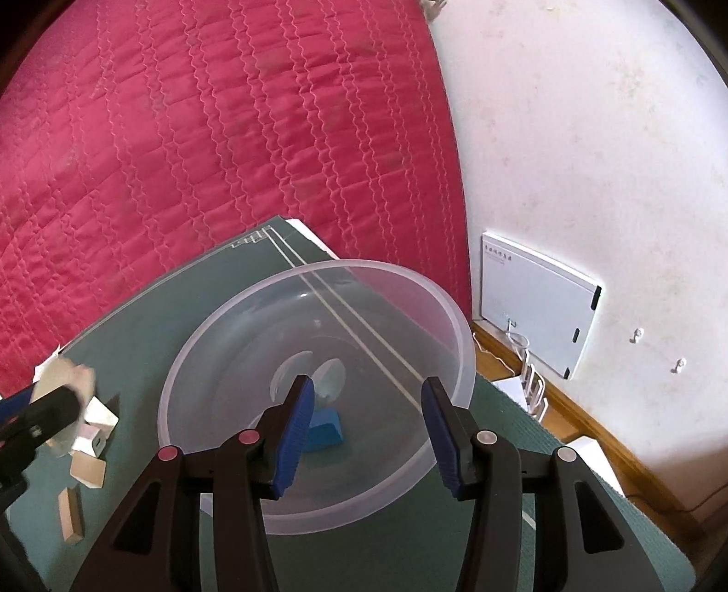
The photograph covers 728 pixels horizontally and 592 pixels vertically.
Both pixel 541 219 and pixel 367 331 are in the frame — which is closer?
pixel 367 331

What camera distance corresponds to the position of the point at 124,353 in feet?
0.950

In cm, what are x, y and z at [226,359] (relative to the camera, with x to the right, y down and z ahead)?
(-12.1, 5.5, 22.5)

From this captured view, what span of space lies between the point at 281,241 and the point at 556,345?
2.477 ft

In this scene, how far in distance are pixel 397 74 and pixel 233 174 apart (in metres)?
0.448

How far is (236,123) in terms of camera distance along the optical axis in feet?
1.465

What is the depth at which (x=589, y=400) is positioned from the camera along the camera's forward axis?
0.606m

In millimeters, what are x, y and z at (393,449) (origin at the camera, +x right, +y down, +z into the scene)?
(17, 87, 144)

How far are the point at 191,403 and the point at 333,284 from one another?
6.51 inches

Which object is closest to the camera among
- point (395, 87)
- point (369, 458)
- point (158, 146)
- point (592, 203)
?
point (369, 458)

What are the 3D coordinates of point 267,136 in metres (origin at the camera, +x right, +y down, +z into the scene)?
(-0.195, -0.324, 0.488)

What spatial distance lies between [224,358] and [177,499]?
0.195 m

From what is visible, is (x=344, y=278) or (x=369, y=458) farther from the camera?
(x=344, y=278)

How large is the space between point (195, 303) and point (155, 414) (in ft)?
0.604

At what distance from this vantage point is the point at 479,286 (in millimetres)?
918

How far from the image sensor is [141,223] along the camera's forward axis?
434 mm

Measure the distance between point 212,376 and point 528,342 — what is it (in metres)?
0.871

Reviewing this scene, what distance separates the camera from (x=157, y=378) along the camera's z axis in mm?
235

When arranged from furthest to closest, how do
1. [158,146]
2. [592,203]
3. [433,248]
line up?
[433,248]
[592,203]
[158,146]

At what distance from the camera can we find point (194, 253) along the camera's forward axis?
51.2 cm

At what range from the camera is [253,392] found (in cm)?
19.9

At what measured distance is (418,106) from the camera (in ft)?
1.934

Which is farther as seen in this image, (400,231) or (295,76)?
(400,231)
